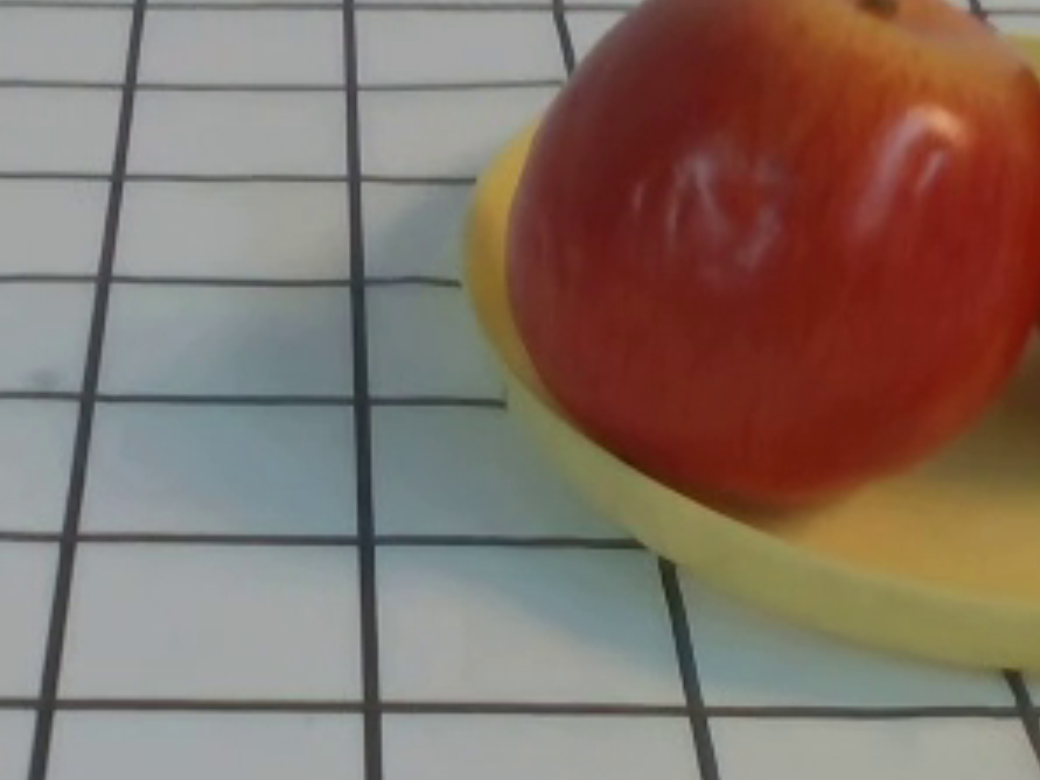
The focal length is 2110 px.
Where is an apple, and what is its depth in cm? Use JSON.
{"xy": [786, 211], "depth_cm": 29.5}
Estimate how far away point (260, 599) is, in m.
0.33
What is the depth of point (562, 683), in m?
0.32
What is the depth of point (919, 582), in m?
0.30
